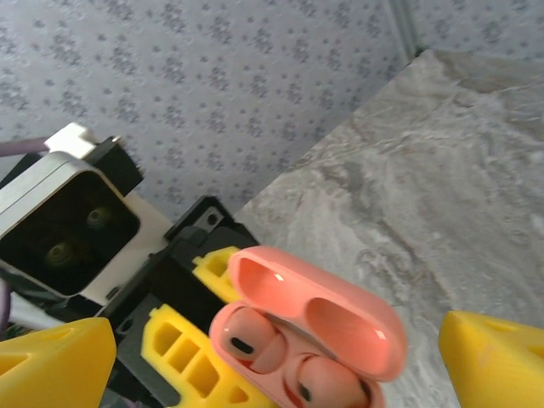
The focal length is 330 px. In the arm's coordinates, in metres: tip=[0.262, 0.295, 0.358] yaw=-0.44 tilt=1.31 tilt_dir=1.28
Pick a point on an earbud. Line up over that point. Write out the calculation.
Earbud: pixel (250, 337)
Where the gripper would land: (290, 341)
Offset right in the picture ≈ -0.010 m
Offset up in the picture ≈ 0.002 m
Picture right, in the arm's axes = (cos(yaw), sin(yaw)) = (cos(-0.44), sin(-0.44)) = (0.905, -0.426)
Picture up, in the arm's axes = (-sin(yaw), cos(yaw)) = (0.426, 0.905)
Move = offset right × picture right + offset up × picture up = -0.010 × (0.905, -0.426) + 0.002 × (0.426, 0.905) = (-0.008, 0.006) m
New position = tip + move = (0.262, 0.295) + (-0.008, 0.006) = (0.254, 0.301) m
Distance to move = √((-0.008)² + 0.006²) = 0.010 m
Lined up before moving (within 0.02 m)? 0.010 < 0.02, so yes
